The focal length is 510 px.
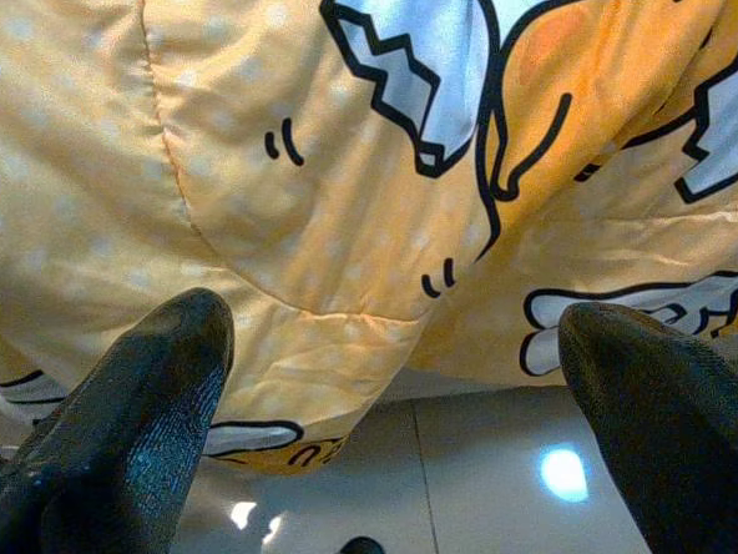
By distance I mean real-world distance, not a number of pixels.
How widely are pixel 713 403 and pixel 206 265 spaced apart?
26.0 cm

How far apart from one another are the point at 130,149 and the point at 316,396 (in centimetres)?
18.8

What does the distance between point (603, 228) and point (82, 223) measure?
0.309m

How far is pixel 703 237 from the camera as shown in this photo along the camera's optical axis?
0.329 meters

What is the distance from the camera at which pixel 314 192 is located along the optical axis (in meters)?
0.270

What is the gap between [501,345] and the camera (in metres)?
0.424

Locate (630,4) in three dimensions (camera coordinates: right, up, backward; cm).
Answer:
(12.6, 13.2, -24.4)

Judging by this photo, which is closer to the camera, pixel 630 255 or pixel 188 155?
pixel 188 155

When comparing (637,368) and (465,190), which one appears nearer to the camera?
(637,368)

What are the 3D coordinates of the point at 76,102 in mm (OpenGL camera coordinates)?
(-137, 82, -232)

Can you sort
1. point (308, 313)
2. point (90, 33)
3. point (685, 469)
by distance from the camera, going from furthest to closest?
point (308, 313)
point (90, 33)
point (685, 469)

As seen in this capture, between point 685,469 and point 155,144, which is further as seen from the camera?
point 155,144

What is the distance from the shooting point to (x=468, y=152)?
26.4cm

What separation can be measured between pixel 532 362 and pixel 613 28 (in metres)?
0.275

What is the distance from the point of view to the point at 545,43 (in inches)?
9.85

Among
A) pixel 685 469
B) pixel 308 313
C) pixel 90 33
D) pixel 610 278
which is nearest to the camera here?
pixel 685 469

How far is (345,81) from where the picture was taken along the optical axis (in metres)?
0.244

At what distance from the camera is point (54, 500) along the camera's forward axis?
0.054 m

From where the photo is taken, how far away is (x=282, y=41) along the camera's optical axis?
231mm

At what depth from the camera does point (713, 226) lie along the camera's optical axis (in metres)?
0.324

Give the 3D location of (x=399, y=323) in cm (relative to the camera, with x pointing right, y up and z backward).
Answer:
(1.9, -2.9, -31.5)

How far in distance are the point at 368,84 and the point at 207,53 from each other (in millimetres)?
77

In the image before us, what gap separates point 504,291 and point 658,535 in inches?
12.04
